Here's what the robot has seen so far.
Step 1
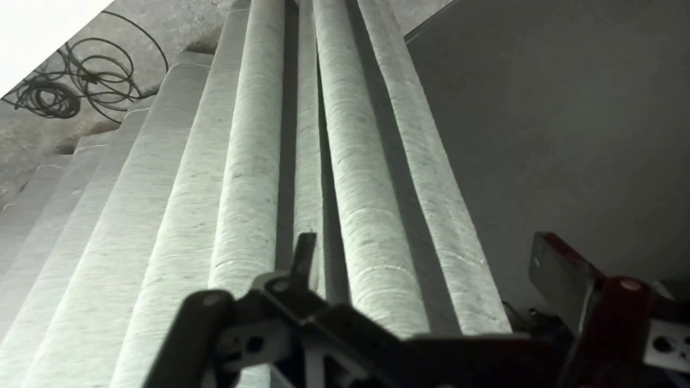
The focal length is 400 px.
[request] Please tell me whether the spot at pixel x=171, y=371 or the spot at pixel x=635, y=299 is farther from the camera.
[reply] The spot at pixel x=635, y=299 is further.
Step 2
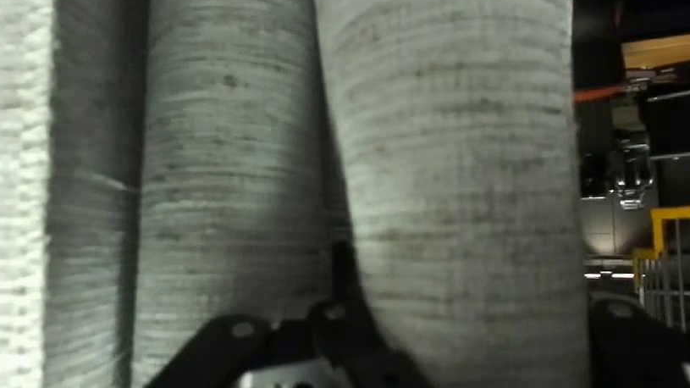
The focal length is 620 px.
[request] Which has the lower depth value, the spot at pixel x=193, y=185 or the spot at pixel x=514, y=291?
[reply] Going with the spot at pixel x=514, y=291.
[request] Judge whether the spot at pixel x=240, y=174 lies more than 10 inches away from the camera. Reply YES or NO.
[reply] NO.
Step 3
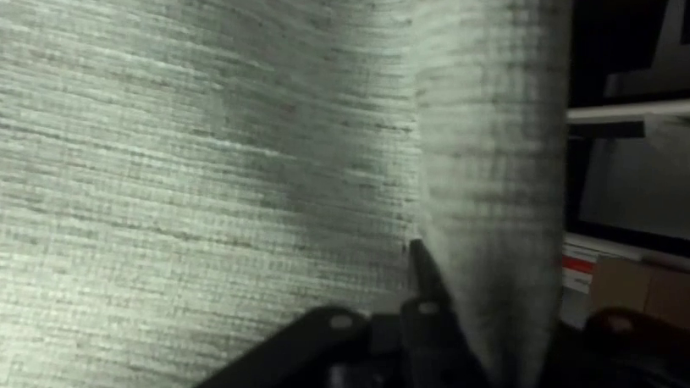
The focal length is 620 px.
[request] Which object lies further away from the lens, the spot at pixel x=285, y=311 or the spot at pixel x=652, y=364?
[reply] The spot at pixel x=285, y=311 is the farther one.
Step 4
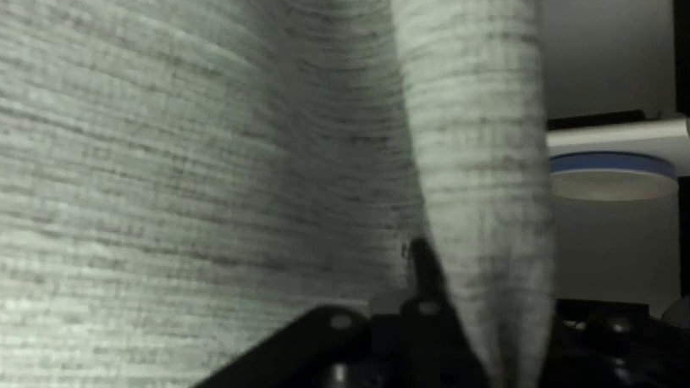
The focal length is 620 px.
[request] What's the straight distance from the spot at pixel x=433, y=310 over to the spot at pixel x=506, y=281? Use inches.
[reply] 0.6 inches
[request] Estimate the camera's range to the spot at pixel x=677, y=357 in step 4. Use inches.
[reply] Depth: 4.4 inches.
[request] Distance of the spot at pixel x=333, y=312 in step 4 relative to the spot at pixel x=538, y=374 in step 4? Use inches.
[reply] 1.5 inches or so.
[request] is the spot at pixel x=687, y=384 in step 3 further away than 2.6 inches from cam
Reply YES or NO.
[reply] YES.
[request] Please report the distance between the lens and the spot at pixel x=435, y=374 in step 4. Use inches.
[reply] It's roughly 3.9 inches from the lens.
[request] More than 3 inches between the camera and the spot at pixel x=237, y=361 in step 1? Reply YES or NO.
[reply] YES.
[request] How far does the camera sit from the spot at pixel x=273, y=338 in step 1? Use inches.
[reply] Estimated at 4.6 inches.
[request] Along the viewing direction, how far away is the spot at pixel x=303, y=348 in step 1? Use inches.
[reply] I'd say 3.9 inches.
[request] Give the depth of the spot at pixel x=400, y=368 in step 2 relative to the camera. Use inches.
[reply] I'd say 3.9 inches.
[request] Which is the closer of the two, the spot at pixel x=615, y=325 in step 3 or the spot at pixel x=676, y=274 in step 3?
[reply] The spot at pixel x=615, y=325 in step 3 is nearer the lens.
